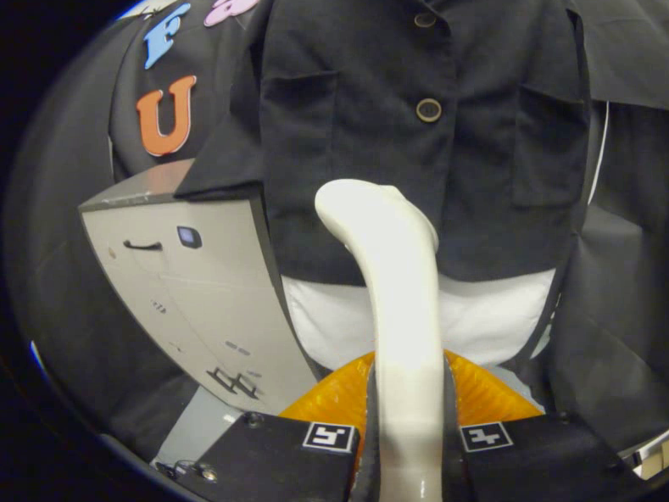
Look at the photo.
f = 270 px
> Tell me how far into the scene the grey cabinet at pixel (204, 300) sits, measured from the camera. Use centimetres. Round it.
The depth is 42cm.
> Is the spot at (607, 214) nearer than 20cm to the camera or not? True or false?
false
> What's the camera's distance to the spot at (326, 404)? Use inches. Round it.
It's roughly 4in from the lens.
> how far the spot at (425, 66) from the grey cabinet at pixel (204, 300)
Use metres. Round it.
Just about 0.48m.
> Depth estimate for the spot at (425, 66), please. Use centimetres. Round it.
18cm or so.
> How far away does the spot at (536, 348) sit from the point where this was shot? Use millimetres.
857mm from the camera.
